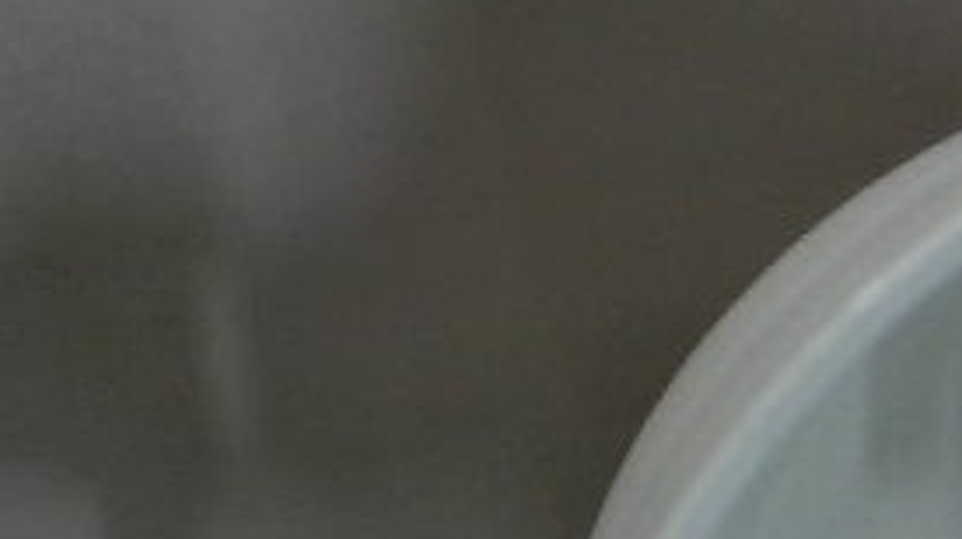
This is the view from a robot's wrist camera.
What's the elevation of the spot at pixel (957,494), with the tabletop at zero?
~0 millimetres
